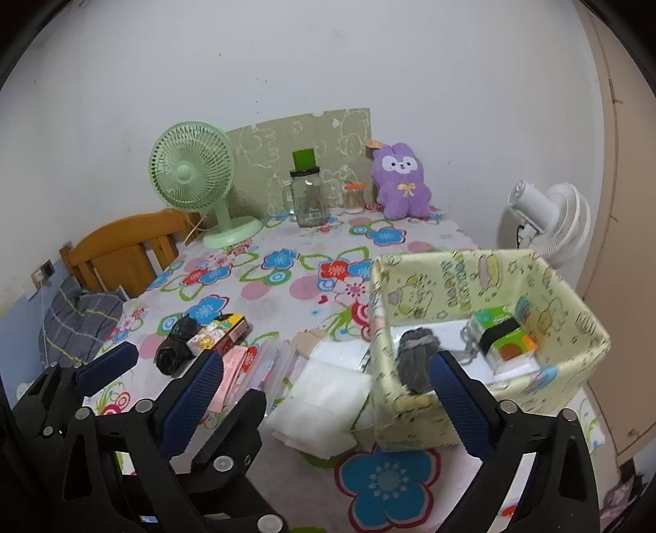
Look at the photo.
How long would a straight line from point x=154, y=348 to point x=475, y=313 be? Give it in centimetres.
~43.8 centimetres

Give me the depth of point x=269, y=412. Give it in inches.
~8.5 inches

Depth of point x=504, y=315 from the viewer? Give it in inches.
~9.0 inches

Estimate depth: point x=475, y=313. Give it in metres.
~0.241 metres

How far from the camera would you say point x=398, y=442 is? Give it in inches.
~5.5 inches

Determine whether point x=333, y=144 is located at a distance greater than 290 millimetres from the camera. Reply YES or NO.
YES

